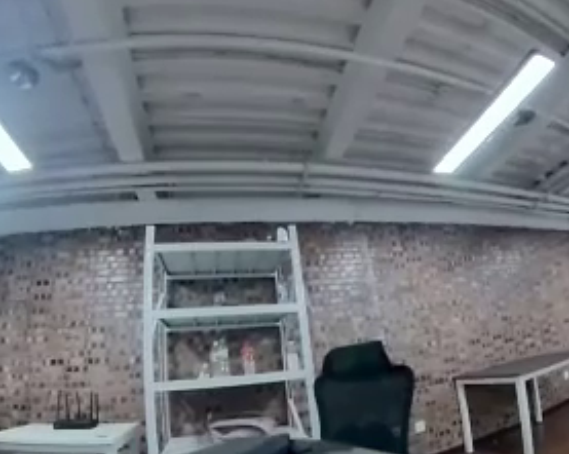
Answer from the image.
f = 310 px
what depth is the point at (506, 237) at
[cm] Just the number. 338.1
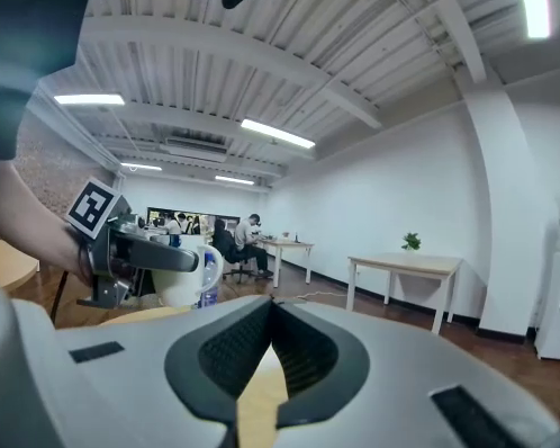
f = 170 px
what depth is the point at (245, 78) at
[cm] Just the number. 178.2
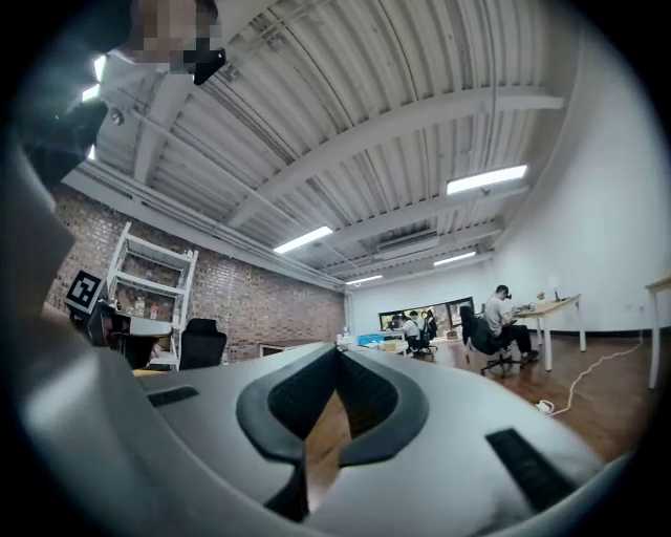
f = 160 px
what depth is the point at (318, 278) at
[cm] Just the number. 512.1
